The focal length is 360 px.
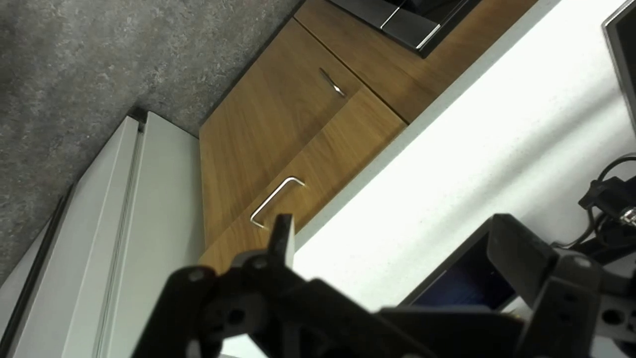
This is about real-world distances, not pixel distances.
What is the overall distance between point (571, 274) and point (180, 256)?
786 mm

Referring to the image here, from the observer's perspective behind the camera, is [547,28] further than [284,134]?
No

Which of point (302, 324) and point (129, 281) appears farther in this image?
point (129, 281)

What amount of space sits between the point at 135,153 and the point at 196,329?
1.086 metres

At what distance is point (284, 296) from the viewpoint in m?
0.093

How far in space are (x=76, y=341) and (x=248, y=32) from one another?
3.134 ft

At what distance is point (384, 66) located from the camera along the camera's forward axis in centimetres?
60.7

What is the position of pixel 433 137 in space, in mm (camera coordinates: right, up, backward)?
(145, 53, -461)

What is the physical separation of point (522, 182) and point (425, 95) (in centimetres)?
21.4

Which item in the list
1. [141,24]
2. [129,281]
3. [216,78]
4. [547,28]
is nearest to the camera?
[547,28]

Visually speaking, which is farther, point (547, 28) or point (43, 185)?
point (43, 185)

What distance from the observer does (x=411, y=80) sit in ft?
1.766

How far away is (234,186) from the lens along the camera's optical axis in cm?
78.5

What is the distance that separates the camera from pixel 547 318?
8.3 cm

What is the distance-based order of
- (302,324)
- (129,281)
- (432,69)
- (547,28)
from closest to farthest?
(302,324), (547,28), (432,69), (129,281)

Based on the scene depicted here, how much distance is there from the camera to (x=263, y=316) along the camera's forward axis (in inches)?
4.63

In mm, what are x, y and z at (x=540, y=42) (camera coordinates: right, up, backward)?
(259, 161, -427)

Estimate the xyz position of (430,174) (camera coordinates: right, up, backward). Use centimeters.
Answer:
(15.1, 0.7, -49.6)

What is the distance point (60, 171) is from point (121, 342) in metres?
0.970

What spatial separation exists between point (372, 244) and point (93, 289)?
0.497m

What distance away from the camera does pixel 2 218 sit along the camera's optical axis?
52.40 inches

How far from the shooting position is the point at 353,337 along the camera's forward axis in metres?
0.078

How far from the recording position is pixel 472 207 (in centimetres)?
56.2
